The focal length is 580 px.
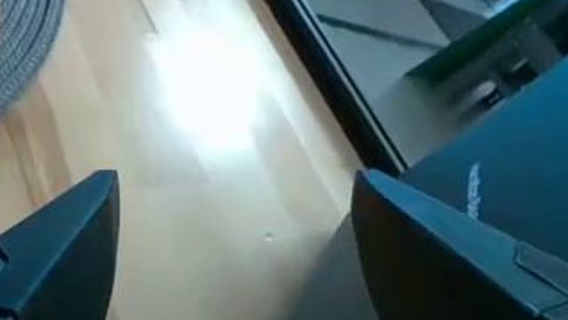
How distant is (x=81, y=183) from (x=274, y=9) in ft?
1.15

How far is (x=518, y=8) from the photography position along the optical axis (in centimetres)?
302.3

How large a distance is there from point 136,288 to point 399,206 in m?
0.15

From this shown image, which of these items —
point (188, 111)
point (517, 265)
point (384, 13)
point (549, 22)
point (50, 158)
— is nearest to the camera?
point (517, 265)

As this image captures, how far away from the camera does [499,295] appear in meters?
0.07

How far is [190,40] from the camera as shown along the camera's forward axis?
0.33 meters

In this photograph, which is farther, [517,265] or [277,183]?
[277,183]

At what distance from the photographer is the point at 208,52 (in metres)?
0.34

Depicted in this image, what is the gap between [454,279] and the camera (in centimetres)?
8.3

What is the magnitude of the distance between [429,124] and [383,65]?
14.30 inches

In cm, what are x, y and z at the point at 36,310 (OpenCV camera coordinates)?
(-2.7, 1.7, 6.2)

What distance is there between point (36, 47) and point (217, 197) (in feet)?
0.36

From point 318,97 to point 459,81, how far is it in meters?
3.12

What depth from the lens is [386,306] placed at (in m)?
0.10

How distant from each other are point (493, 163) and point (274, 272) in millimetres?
108

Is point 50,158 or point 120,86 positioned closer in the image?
point 50,158

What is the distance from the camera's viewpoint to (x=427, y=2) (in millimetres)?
4143

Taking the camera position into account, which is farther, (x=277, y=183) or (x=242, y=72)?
(x=242, y=72)

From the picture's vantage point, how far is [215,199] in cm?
27.6

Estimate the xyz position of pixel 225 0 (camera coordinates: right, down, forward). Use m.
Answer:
(-0.040, -0.108, 0.387)

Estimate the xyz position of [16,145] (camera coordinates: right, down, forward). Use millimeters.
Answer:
(-103, -5, 213)

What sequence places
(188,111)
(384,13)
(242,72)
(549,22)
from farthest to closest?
(384,13) > (549,22) > (242,72) > (188,111)

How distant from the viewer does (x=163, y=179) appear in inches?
10.19
